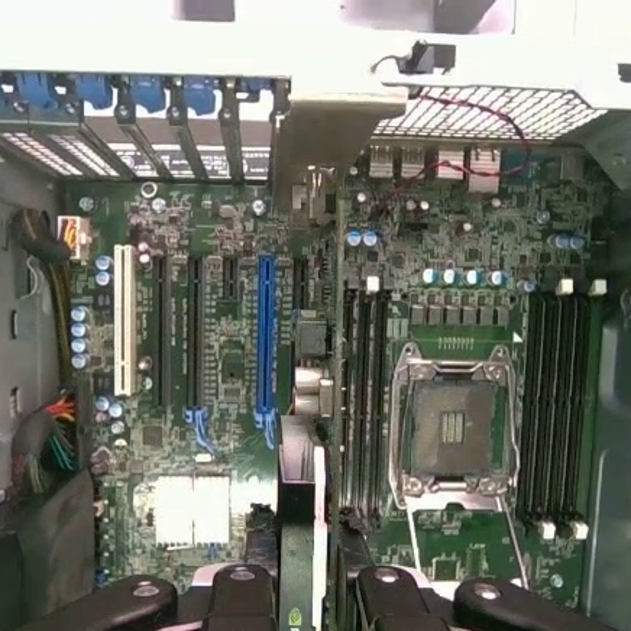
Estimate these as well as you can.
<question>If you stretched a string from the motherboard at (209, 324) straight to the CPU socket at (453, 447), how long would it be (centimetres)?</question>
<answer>~16.6 centimetres</answer>
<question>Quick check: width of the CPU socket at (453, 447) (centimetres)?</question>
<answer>7.7 centimetres, roughly.</answer>
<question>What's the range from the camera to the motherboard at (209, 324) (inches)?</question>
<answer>Estimated at 13.3 inches.</answer>
